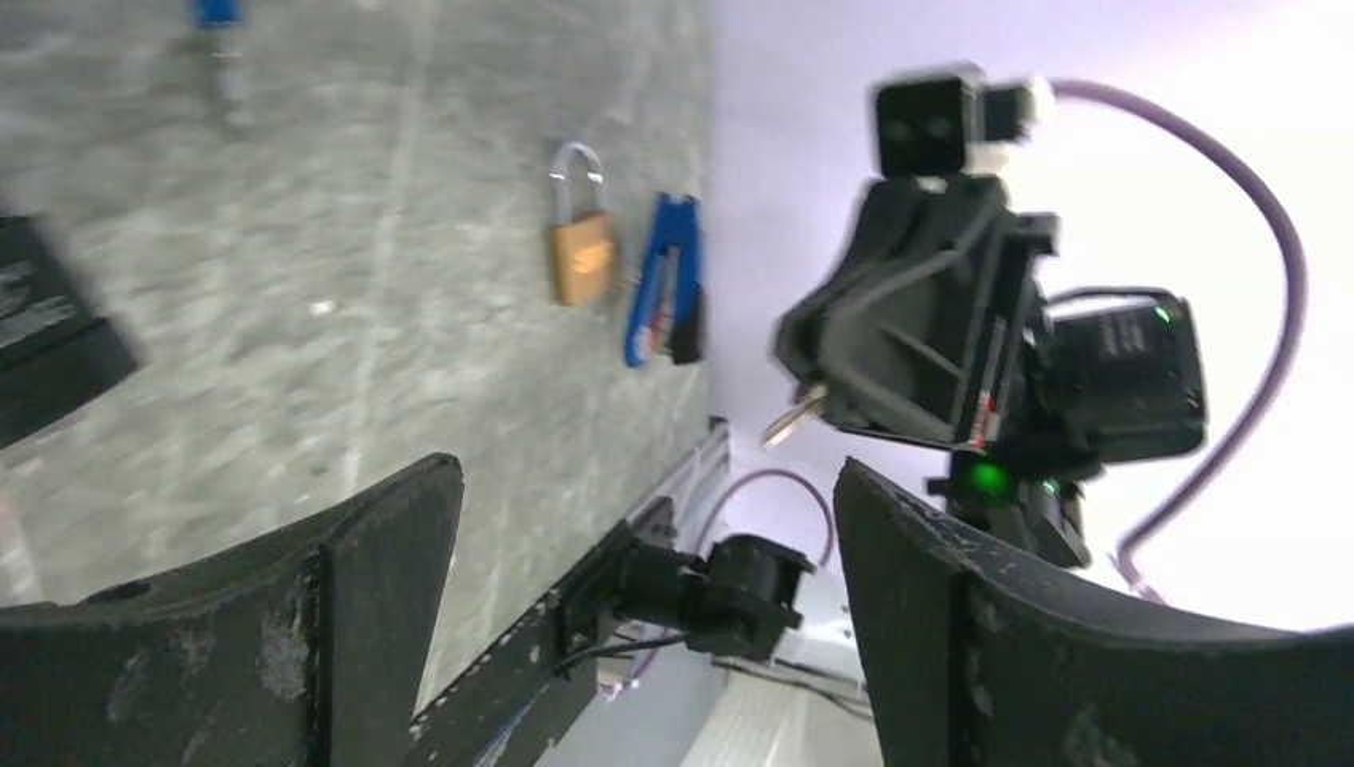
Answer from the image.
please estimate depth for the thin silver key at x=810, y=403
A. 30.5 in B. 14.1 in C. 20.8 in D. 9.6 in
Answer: D
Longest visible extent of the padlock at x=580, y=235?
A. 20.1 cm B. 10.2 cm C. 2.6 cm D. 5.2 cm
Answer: B
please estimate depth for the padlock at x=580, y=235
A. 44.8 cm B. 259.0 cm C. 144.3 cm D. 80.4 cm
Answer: A
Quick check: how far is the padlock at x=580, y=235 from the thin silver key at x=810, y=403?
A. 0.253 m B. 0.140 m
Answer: A
